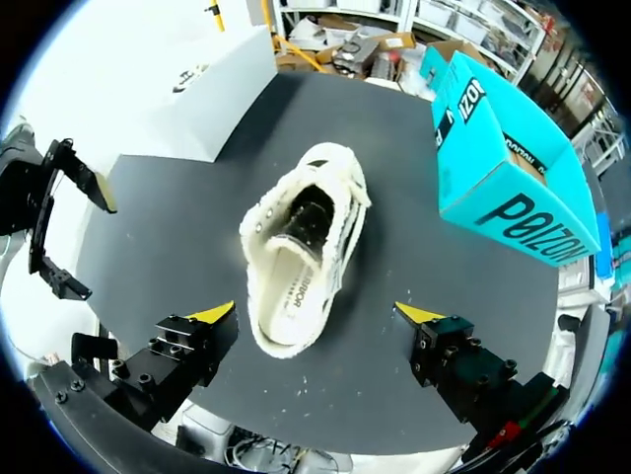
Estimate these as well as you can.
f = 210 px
The estimated depth of pixel x=209, y=95 from the camera is 0.234 metres.
The distance between the camera and pixel x=292, y=397 comes out to 0.206 metres.
Between pixel x=167, y=124 and pixel x=256, y=214, the greater distance from the camera belongs to pixel x=167, y=124.
